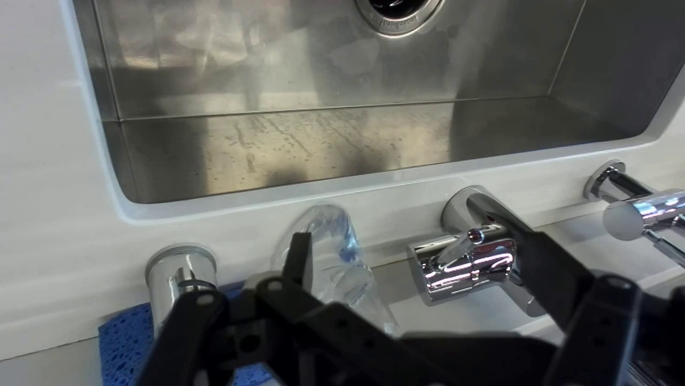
- Report the point-to-point distance between the spot at pixel (260, 21) and the spot at pixel (265, 108). Report lengths in cm. Reply in plain English.
- A straight line from the spot at pixel (260, 21) to the spot at pixel (265, 108) would be 8.4 cm long.
- Tell me the distance from the viewpoint to the spot at pixel (132, 186). Report lengths in cm. Reply in plain English.
- Along the camera's viewing axis, the spot at pixel (132, 186) is 28.2 cm out.
- Taking depth into account, what's the distance between the blue sponge @ (123, 343) and the spot at pixel (144, 224) (cm)? Reply in plain English.
- As the crow flies, the blue sponge @ (123, 343) to the spot at pixel (144, 224) is 7.8 cm.
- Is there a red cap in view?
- No
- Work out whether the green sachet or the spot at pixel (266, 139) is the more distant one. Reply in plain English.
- I'd need a view that shows the green sachet, and this one doesn't.
- In three-dimensional space, how far apart are the spot at pixel (286, 298) and the short chrome post @ (181, 268) (cm)? Reply in plain English.
- The vector from the spot at pixel (286, 298) to the short chrome post @ (181, 268) has a length of 17.0 cm.
